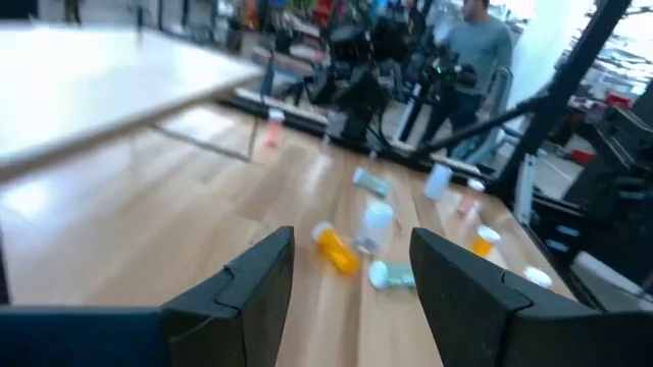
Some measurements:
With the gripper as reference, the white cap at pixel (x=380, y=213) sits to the right.
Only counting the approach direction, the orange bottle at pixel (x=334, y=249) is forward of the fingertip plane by 9.4 in.
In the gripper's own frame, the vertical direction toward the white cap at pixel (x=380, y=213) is down.
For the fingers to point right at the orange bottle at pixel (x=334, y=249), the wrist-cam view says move down.
